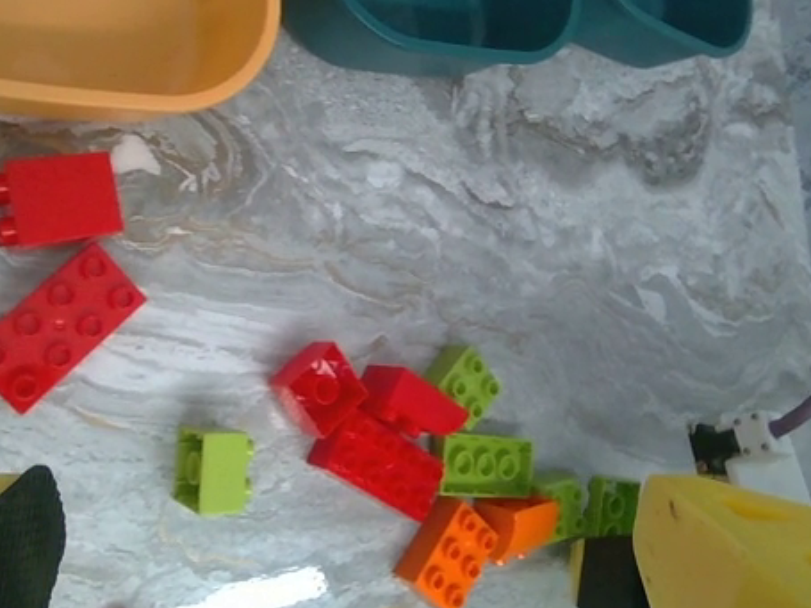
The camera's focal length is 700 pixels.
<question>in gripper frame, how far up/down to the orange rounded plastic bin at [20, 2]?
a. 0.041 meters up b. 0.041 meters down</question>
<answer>a</answer>
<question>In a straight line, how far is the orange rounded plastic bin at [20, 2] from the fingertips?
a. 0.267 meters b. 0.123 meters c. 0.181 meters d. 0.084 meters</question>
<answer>a</answer>
